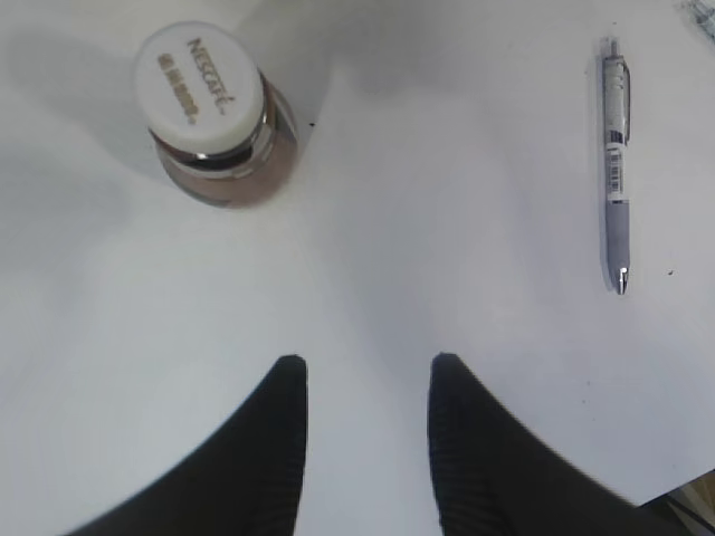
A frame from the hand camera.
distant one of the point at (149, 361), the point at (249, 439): the point at (149, 361)
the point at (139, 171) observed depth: 29 cm
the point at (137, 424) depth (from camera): 30 cm
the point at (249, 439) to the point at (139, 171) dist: 24 cm
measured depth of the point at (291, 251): 31 cm
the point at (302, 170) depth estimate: 31 cm
